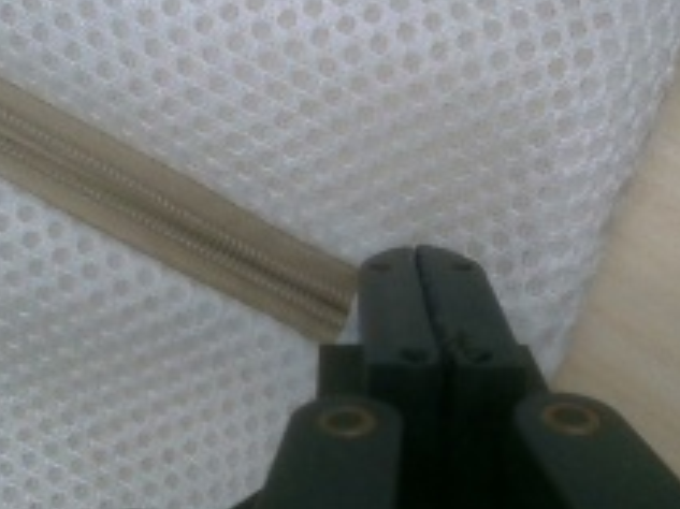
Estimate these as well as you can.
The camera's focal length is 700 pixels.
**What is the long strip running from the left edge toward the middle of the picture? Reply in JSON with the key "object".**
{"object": "zipper"}

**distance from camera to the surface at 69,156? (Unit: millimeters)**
Approximately 106 mm.

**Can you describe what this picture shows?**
A dark gripper with its jaws closed is over a piece of white mesh fabric with small round holes. A beige zipper runs diagonally across the fabric from the left. A pale, tan surface is visible at the right edge.

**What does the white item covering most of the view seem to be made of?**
Mesh fabric

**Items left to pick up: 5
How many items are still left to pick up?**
There are 5 items left to pick up.

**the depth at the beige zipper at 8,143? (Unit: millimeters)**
Around 107 mm.

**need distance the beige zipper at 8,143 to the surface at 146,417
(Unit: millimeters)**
They're about 48 mm apart.

